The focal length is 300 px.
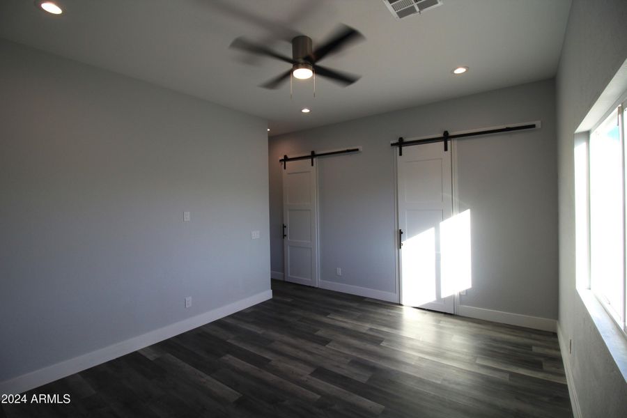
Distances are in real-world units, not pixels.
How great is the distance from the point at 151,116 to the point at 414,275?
12.7ft

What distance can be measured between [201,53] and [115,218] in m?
1.79

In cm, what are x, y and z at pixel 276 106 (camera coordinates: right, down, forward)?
(-50, -140, 414)

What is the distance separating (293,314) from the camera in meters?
4.05

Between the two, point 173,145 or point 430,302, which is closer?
point 173,145

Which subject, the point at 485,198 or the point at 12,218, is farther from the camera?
the point at 485,198

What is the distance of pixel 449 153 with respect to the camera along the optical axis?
395cm

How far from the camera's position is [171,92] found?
3.48 metres

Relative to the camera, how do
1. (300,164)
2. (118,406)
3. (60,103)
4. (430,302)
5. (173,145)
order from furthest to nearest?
1. (300,164)
2. (430,302)
3. (173,145)
4. (60,103)
5. (118,406)

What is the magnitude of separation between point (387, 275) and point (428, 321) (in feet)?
3.07

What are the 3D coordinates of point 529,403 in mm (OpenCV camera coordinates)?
(1565, 1404, 2186)

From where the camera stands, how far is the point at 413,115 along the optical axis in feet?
13.9

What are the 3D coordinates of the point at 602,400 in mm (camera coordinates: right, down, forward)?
(1347, 890, 1405)

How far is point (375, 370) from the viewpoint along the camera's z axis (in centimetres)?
265

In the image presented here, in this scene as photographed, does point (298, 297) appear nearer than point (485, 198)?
No

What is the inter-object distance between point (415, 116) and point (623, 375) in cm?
366

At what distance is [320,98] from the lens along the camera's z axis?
383cm

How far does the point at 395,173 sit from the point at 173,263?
317 centimetres

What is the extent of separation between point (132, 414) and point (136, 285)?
1.32m

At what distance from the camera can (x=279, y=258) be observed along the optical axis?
5875 millimetres

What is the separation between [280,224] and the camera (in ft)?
19.2

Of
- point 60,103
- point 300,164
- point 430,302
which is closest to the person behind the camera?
point 60,103

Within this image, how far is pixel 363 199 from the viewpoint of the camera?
15.6 feet
